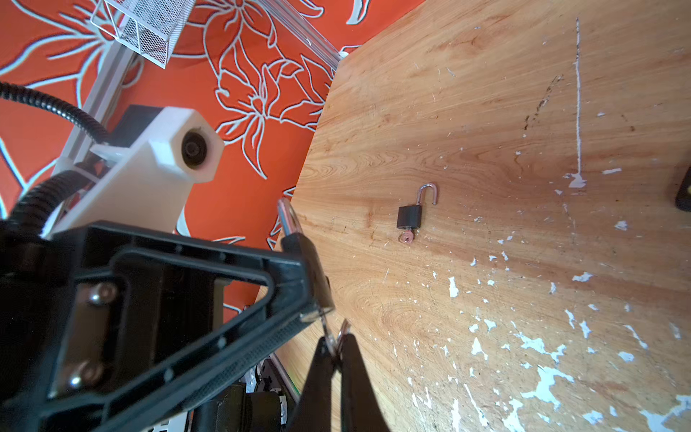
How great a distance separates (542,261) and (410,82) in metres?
0.338

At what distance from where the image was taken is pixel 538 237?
0.714ft

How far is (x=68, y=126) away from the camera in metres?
0.453

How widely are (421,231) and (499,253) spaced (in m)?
0.093

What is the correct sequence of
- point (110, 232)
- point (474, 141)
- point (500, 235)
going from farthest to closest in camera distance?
1. point (474, 141)
2. point (500, 235)
3. point (110, 232)

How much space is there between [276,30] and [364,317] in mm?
708

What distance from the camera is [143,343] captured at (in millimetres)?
82

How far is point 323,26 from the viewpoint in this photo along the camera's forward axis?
665 mm

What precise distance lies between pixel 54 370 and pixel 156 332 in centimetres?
2.4

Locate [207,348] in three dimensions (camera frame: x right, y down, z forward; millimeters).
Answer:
(-40, 40, 75)

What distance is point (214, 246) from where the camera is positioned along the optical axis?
86 millimetres

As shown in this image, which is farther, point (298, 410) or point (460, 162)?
point (460, 162)

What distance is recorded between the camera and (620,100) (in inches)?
8.08

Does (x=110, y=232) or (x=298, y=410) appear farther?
(x=110, y=232)

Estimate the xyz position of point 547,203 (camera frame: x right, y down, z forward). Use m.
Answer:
(0.192, -0.004, 0.221)

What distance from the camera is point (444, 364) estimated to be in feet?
0.795

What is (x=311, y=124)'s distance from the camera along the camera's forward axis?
73.9 cm

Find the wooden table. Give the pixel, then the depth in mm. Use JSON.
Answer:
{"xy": [523, 112], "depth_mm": 264}
